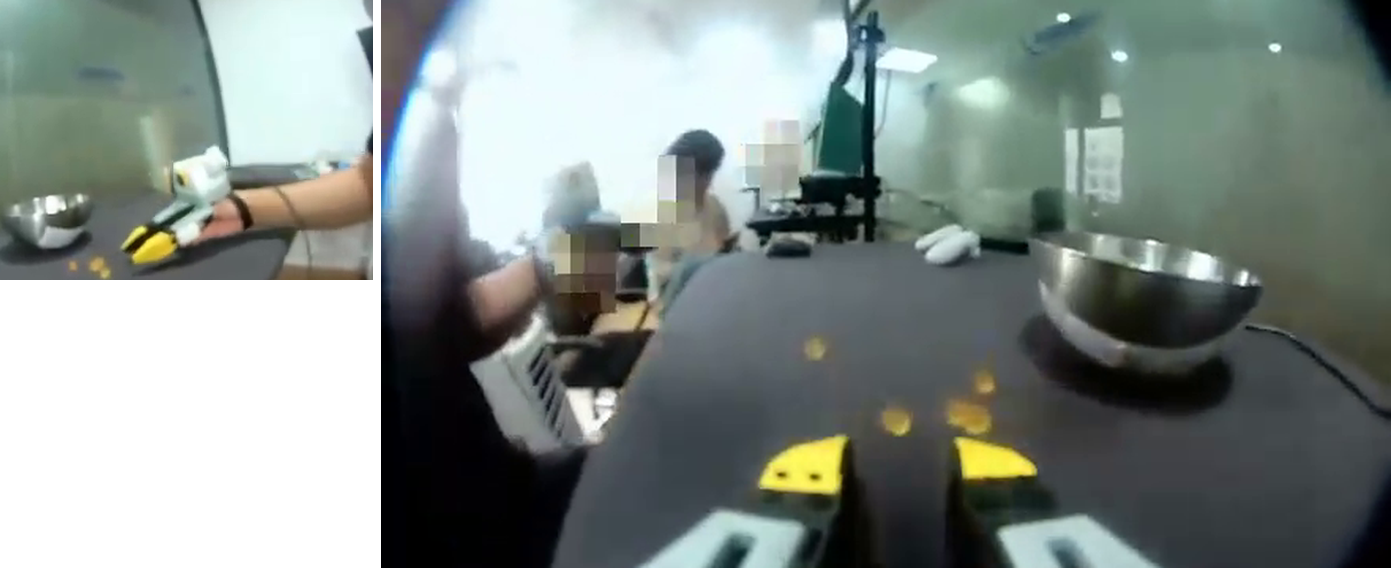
what is distance between the dark wristband seen at (242, 211) and the spot at pixel (251, 247)
Use metres. Reply in plain English.
Answer:
I get 0.06m.
distance camera the dark wristband seen at (242, 211)
Use metres. Reply in plain English.
Answer:
The depth is 0.39m.
From the viewpoint of this shot, is the spot at pixel (194, 83) under 3m away? (yes/no)
Answer:
yes
Say whether the spot at pixel (184, 105) sits closer to the lens than the spot at pixel (32, 182) does. (yes/no)
Answer:
no
Find the distance between the spot at pixel (167, 119) and the camera. Use metres. Reply in plain English.
Answer:
That's 1.29m.
